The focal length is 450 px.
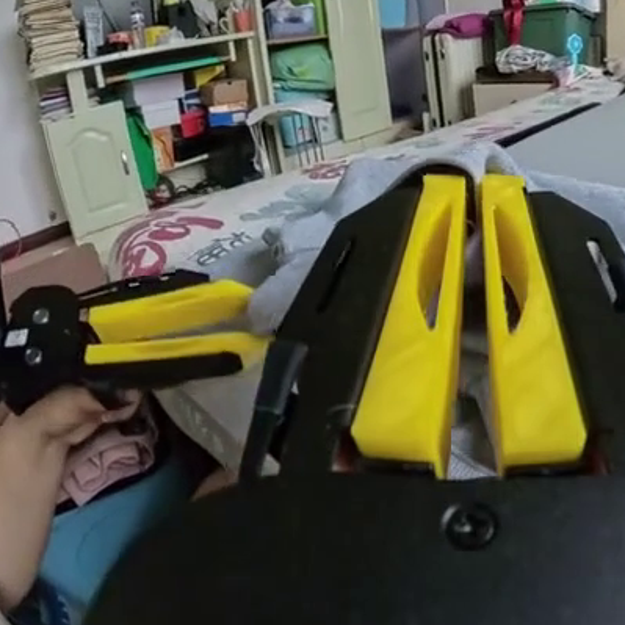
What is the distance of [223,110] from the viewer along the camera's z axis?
271.5 centimetres

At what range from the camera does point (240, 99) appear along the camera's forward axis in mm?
2752

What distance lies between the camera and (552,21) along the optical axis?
1.850 meters

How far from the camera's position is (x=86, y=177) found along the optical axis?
2421 millimetres

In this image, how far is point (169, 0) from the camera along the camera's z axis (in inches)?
99.09

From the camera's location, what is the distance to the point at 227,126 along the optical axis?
107.85 inches

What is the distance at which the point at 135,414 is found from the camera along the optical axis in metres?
0.627

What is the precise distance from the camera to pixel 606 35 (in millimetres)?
1873
